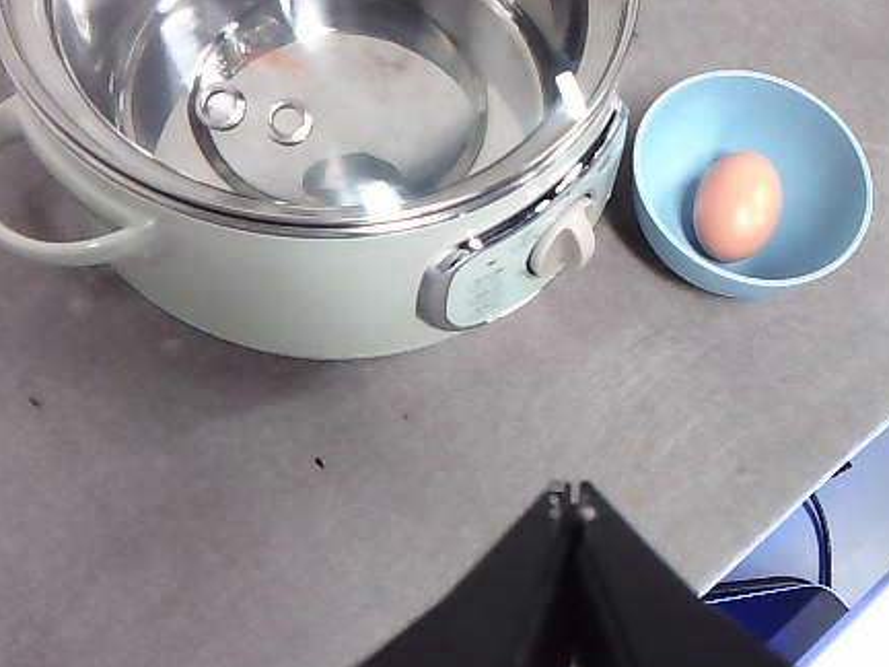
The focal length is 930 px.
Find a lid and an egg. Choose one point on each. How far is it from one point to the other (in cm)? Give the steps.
Lid: at (357, 29), depth ≈ 47.0 cm
Egg: at (741, 190), depth ≈ 46.7 cm
Difference in the image plane ≈ 20.9 cm
Depth difference = 47.0 - 46.7 = 0.3 cm
Total distance = √(difference in the image plane² + depth difference²) = √(20.9² + 0.3²) = 20.9 cm
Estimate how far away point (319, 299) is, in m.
0.357
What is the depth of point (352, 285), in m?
0.349
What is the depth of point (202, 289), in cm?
36.4
